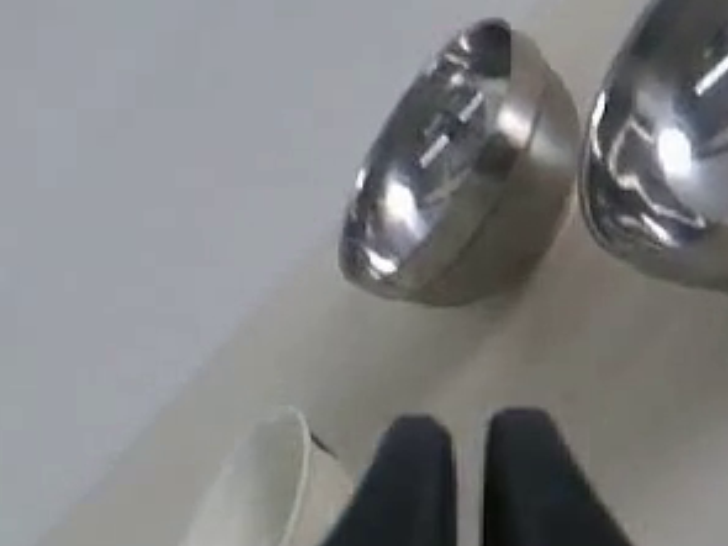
Q1. pixel (x=223, y=315) or pixel (x=694, y=327) nearer to camera
A1. Comparing pixel (x=223, y=315) with pixel (x=694, y=327), the nearer to the camera is pixel (x=694, y=327).

Q2. Which has the larger distance to the camera, pixel (x=82, y=300) or pixel (x=494, y=164)?
A2. Seen from the camera, of pixel (x=82, y=300) and pixel (x=494, y=164) the further one is pixel (x=82, y=300).

Q3. How far back from the lens is pixel (x=526, y=50)?
A3. Measured from the camera, pixel (x=526, y=50) is 521 millimeters away.

Q4. Please tell me the depth of pixel (x=475, y=109) as seen from the camera.
A4. The z-distance from the camera to pixel (x=475, y=109) is 580 millimeters.

Q5. Compute the depth of pixel (x=709, y=53) in camera coordinates.
A5. Measured from the camera, pixel (x=709, y=53) is 420 millimeters away.

Q6. What's the 3D distance pixel (x=223, y=315) to pixel (x=494, y=164)?
A6. The actual distance between pixel (x=223, y=315) and pixel (x=494, y=164) is close to 417 millimeters.

